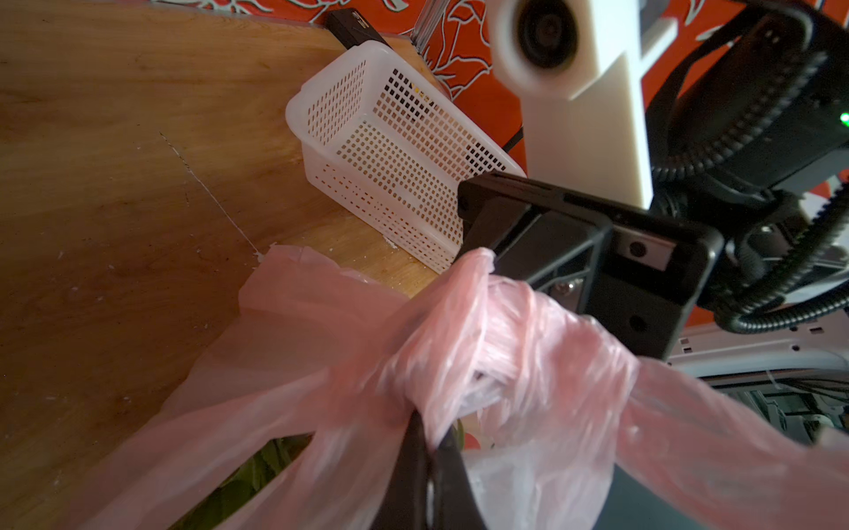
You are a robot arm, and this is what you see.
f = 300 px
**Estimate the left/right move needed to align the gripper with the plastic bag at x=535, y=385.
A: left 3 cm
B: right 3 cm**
B

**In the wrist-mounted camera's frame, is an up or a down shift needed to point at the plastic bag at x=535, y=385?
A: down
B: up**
B

